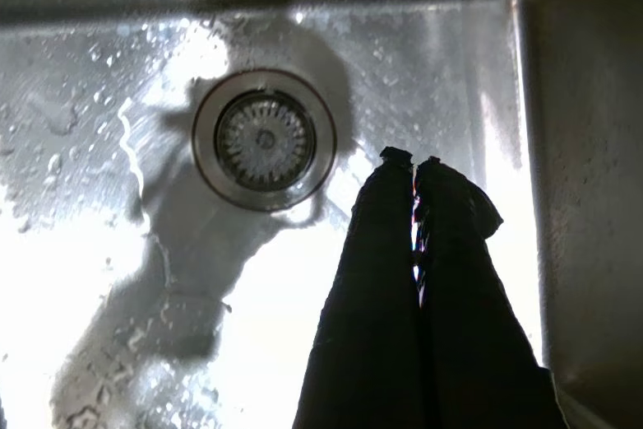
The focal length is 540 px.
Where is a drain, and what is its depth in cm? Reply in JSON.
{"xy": [263, 131], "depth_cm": 45.1}
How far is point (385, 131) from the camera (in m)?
0.470
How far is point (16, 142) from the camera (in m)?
0.415
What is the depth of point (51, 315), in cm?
44.0
